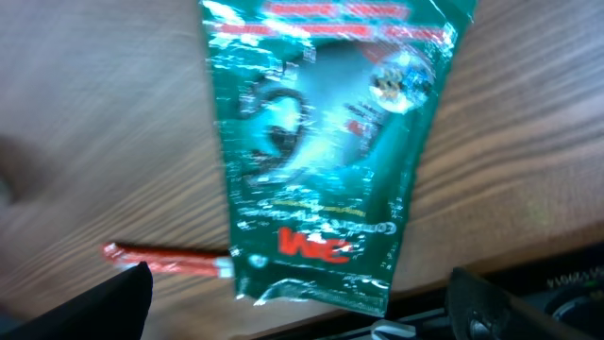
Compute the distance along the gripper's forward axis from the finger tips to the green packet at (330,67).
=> 4.0 in
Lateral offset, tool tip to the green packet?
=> right by 0.7 in
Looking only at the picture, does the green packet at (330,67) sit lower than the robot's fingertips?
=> no
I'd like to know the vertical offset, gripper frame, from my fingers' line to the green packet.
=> up by 2.1 in
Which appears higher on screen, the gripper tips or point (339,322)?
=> the gripper tips
